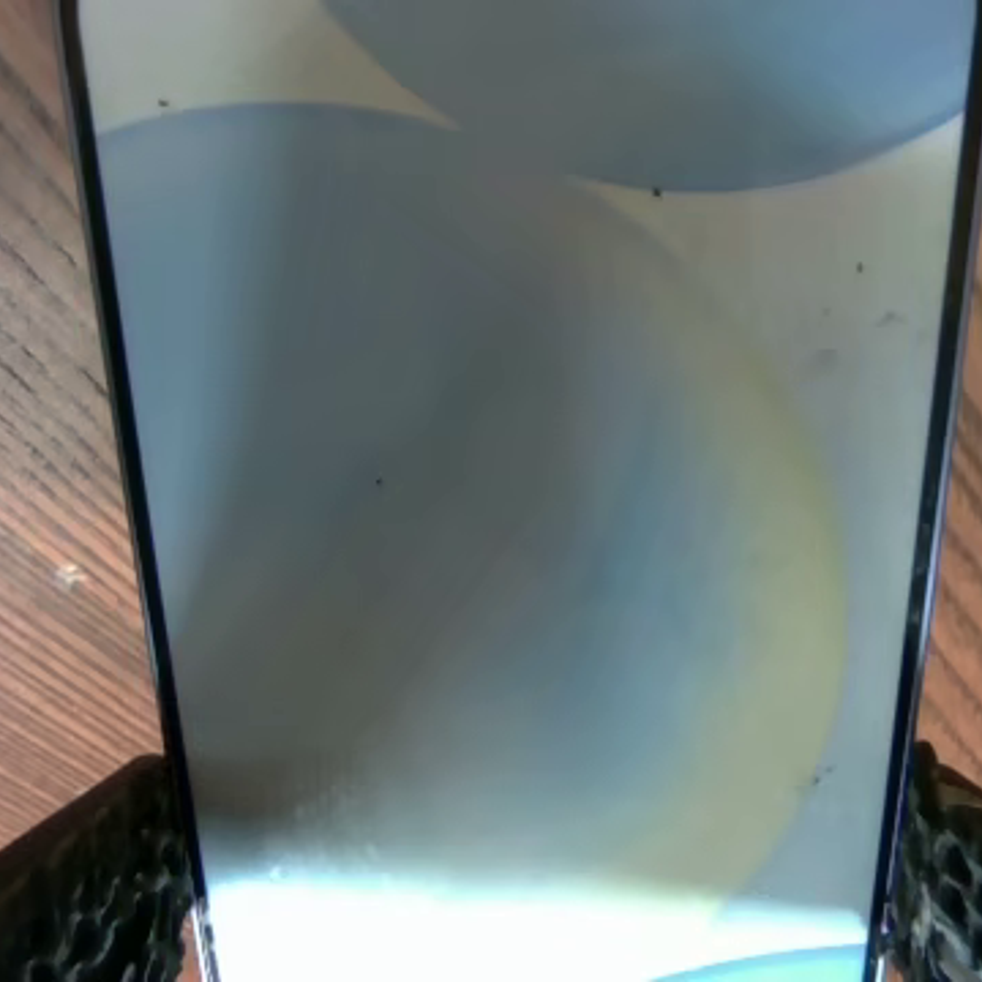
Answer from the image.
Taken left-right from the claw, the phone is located 0.1 cm to the left.
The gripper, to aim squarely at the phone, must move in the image up.
